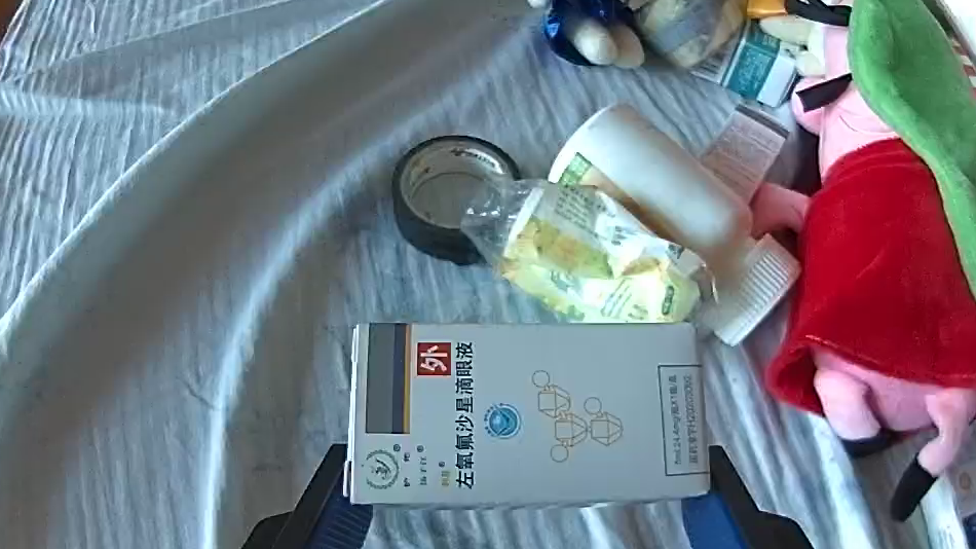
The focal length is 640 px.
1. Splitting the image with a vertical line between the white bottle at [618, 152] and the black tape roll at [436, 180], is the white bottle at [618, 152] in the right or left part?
right
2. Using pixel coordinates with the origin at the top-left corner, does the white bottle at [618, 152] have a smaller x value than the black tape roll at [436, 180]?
no
